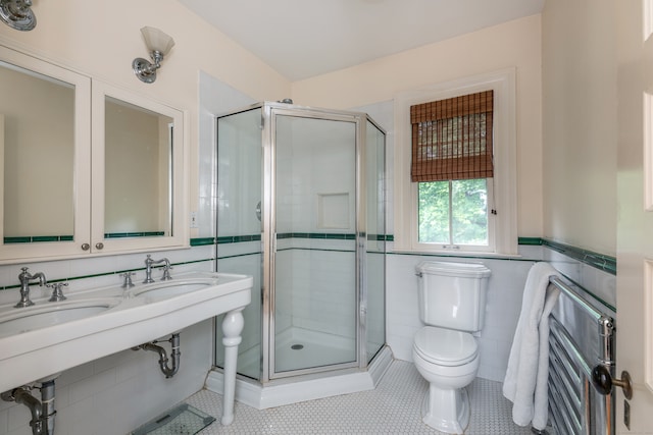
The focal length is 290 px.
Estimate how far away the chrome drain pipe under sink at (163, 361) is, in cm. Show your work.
Edge pixels: (131, 349), (180, 349)
True size ~ 26.7 cm
Apparent size = 180 - 131 = 49 px
Distance = focal length * true size / apparent size = 290 * 26.7 / 49 = 158.0 cm
